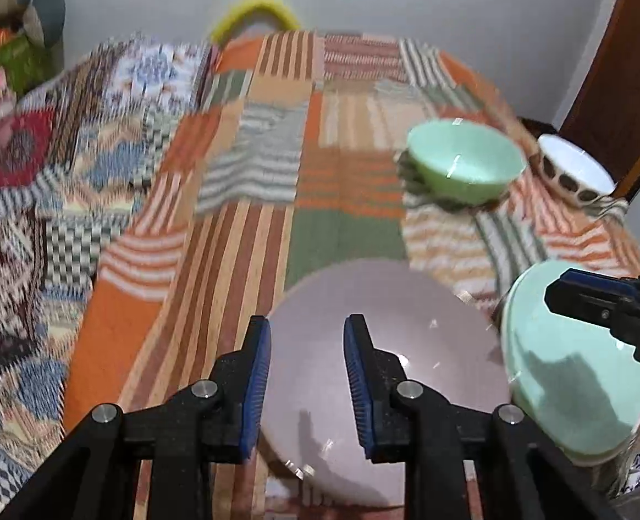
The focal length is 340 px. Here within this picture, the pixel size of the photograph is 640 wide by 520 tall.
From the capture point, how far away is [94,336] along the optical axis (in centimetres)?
23.5

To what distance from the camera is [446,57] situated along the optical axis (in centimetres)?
69.7

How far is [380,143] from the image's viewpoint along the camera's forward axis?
419mm

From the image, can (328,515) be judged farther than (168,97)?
No

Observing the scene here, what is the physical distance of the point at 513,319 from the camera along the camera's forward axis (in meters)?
0.228

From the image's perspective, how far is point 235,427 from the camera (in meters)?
0.071

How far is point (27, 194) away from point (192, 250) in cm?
37.8

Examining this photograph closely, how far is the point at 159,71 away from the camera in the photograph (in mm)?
529

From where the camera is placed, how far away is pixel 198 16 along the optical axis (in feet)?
3.551

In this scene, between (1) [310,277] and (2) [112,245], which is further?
(2) [112,245]

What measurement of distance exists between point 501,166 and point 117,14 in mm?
1526

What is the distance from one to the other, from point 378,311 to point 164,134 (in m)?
0.456

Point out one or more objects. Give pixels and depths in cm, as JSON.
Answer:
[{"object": "quilt-covered bed", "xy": [254, 214], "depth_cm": 32.0}, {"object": "mint green plate", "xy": [579, 363], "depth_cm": 21.8}, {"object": "pale pink plate", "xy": [439, 351], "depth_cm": 21.2}]

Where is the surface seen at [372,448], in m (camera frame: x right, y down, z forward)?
(0.012, 0.042, 0.067)

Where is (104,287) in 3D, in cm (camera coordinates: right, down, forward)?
(-20.5, 2.9, 27.5)

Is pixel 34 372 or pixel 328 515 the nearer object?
pixel 328 515

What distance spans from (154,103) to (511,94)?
2.090m

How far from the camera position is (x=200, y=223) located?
0.341m
